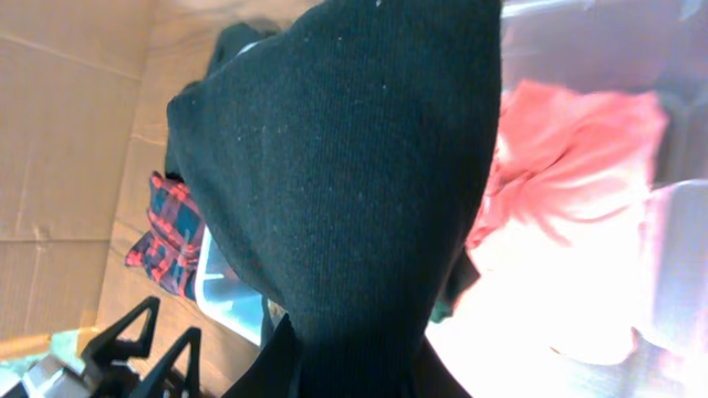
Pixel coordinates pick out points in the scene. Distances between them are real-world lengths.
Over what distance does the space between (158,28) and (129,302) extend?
1.998 feet

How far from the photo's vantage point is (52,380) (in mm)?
304

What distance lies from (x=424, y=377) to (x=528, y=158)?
10.78 inches

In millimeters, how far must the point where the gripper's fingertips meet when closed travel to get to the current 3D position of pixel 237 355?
508

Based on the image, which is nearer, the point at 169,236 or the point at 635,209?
the point at 635,209

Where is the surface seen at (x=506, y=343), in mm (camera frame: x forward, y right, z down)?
(314, 137, 128)

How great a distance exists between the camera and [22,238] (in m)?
0.742

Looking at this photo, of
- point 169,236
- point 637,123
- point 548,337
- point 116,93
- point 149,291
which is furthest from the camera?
point 116,93

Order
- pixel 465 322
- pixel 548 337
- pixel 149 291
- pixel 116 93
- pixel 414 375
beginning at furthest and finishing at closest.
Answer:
pixel 116 93 → pixel 149 291 → pixel 465 322 → pixel 548 337 → pixel 414 375

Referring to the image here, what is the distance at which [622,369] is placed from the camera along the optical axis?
0.875 ft

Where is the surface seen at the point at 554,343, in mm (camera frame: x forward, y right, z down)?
(291, 167, 119)

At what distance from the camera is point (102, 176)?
2.704ft

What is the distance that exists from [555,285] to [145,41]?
94.4 cm

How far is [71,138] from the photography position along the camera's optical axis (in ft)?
2.517

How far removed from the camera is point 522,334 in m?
0.307

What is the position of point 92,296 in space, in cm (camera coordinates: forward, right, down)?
(86.6, -62.9, 24.2)

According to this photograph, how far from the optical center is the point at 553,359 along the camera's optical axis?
29.2 cm

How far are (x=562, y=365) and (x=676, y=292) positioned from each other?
0.098 metres

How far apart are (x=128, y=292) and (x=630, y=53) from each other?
35.95 inches

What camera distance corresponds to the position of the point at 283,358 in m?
0.067

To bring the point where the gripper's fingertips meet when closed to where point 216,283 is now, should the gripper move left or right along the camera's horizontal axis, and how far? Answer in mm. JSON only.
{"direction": "left", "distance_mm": 137}

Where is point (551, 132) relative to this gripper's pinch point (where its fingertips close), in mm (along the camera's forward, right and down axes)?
(186, 158, -86)

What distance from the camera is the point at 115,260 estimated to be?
82.4cm

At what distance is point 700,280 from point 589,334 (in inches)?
3.21

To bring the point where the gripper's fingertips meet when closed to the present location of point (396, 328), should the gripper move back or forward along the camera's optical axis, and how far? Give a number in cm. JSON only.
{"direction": "back", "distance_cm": 2.7}

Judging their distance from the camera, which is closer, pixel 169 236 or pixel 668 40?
pixel 668 40

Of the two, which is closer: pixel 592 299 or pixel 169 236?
pixel 592 299
